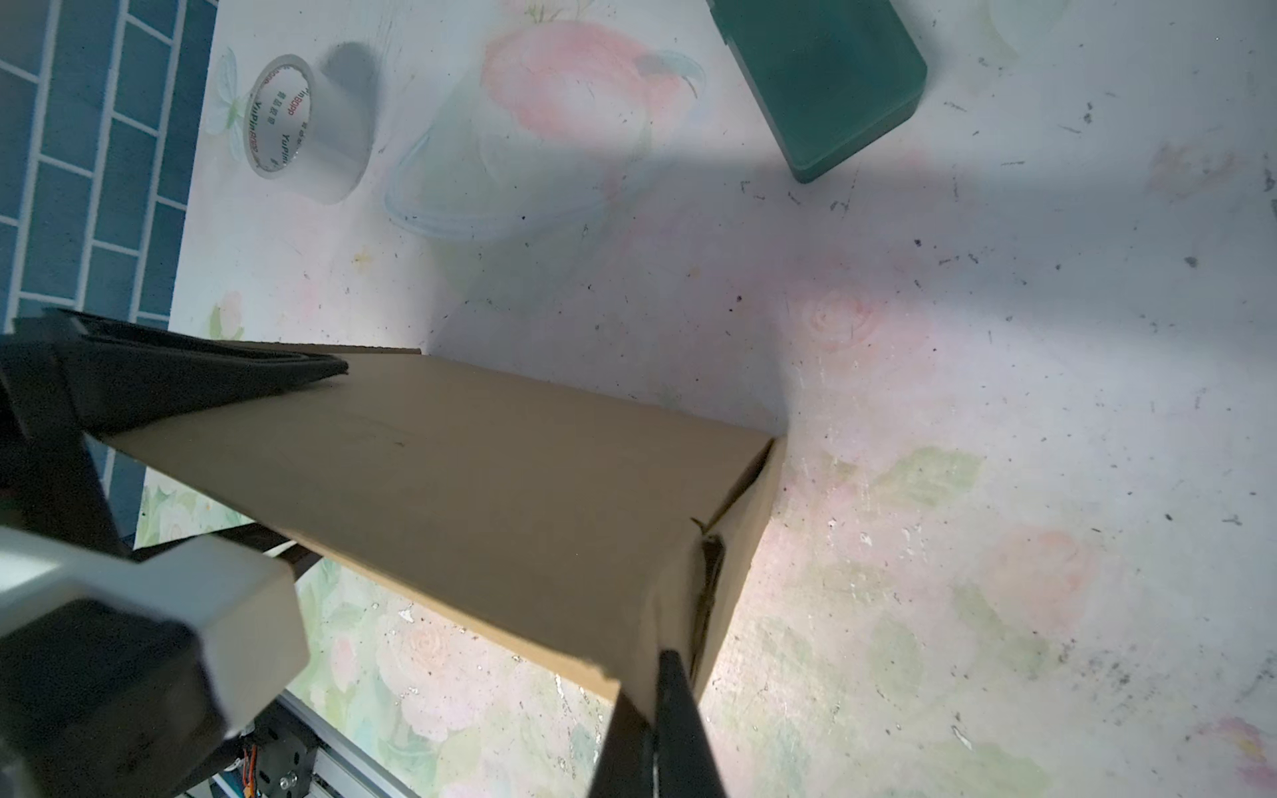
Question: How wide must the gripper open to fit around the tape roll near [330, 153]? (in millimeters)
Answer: 103 millimeters

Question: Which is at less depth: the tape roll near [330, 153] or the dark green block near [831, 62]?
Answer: the dark green block

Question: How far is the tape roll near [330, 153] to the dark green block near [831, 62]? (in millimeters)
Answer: 378 millimeters

